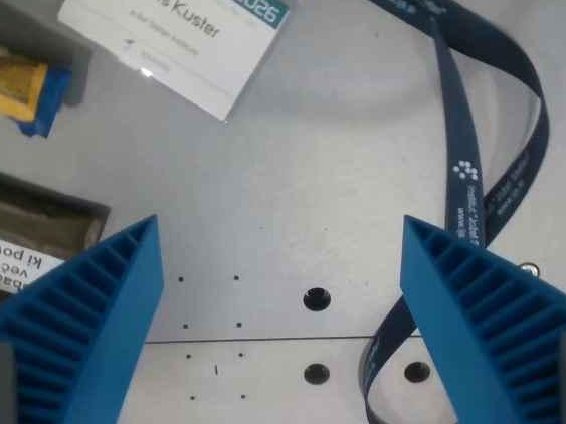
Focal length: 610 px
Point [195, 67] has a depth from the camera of 33.7 cm.
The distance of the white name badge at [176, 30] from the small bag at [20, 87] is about 8.5 cm.
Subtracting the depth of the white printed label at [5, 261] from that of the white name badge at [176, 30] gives -5.0 cm.
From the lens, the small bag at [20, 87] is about 31.2 cm away.
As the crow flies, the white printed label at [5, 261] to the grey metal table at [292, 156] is 18.9 cm.
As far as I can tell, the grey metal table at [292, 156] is 35.8 cm from the camera.
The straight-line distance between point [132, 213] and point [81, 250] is 3.8 cm.
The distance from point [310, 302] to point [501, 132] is 15.8 cm.
